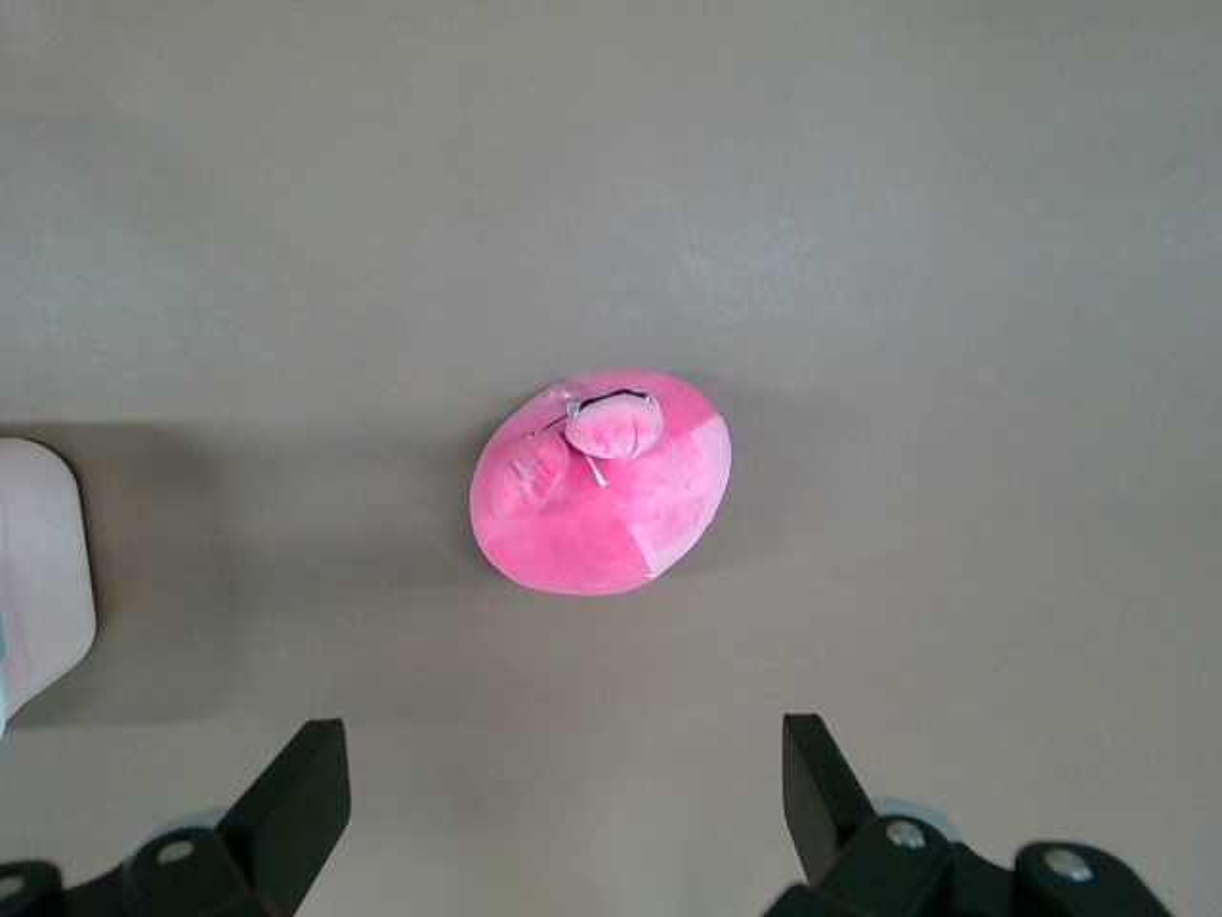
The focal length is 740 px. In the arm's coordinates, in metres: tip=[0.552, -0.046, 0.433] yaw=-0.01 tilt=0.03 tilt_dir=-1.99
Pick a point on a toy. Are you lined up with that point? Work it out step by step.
Toy: at (600, 482)
Spot straight below the gripper: (599, 492)
Gap right in the picture: about 0.001 m
Gap up in the picture: about 0.006 m
Picture right, in the arm's axes = (cos(yaw), sin(yaw)) = (cos(-0.01), sin(-0.01)) = (1.000, -0.010)
Picture up, in the arm's axes = (-sin(yaw), cos(yaw)) = (0.010, 1.000)
Move = gap right * picture right + gap up * picture up = 0.001 * (1.000, -0.010) + 0.006 * (0.010, 1.000) = (0.001, 0.006) m
Goal = tip + move = (0.552, -0.046) + (0.001, 0.006) = (0.553, -0.040) m
Distance to move = sqrt(0.001^2 + 0.006^2) = 0.006 m
Lined up (within 0.02 m)? 0.006 < 0.02, so yes
